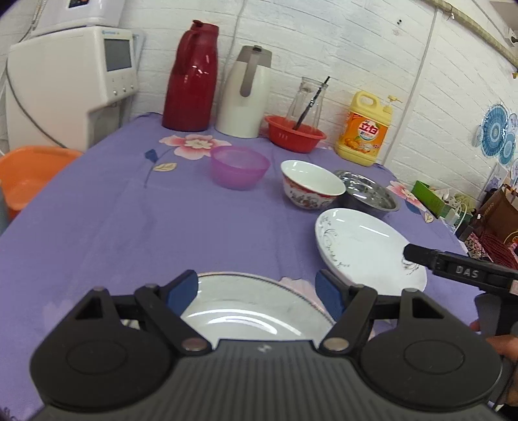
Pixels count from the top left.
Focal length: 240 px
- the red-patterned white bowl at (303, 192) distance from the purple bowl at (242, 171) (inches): 3.7
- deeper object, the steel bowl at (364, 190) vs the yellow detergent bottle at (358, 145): yellow detergent bottle
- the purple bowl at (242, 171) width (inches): 3.5
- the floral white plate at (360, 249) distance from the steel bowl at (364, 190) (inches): 6.8
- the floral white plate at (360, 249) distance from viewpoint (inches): 13.3
